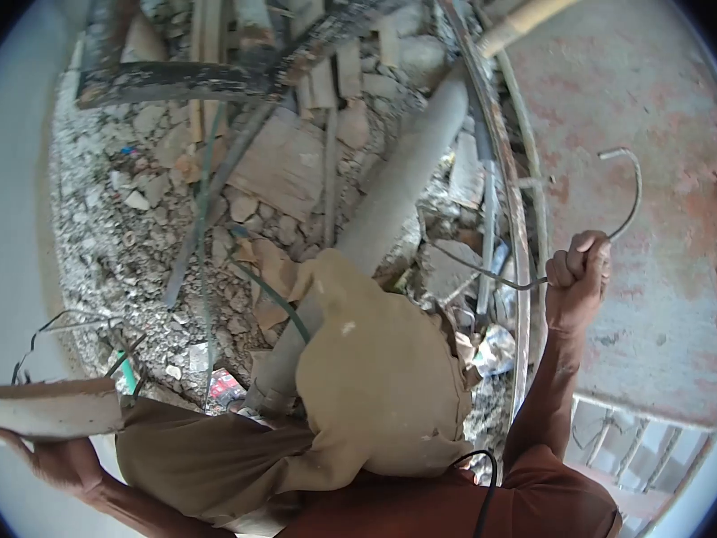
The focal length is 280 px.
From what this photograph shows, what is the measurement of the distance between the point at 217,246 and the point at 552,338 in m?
0.583

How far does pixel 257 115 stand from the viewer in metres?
0.458

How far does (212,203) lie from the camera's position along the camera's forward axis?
461mm

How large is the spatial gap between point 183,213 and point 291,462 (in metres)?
0.477

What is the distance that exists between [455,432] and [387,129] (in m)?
0.593

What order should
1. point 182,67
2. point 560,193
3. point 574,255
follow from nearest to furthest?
point 182,67, point 574,255, point 560,193

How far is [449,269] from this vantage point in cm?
60.1

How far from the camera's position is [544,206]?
0.525 meters

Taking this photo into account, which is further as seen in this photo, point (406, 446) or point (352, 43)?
point (352, 43)

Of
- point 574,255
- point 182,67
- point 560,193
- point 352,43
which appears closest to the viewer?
point 182,67

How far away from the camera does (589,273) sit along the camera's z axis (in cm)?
22.3

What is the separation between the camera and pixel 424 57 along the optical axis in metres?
0.502

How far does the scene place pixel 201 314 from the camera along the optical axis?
1.631 ft

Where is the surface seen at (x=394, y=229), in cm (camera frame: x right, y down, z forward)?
(6.5, -7.2, 49.6)

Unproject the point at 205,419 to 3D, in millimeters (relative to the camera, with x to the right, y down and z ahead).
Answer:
(-205, 201, 288)

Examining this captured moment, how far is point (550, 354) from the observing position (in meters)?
0.285

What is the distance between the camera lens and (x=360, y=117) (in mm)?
515

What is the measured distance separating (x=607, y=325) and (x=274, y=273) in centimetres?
71.1

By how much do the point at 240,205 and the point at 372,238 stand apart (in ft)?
0.871

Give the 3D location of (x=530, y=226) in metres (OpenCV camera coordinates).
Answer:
(0.504, -0.129, 0.688)

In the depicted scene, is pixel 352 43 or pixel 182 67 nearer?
pixel 182 67

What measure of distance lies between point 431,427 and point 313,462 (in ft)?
0.541
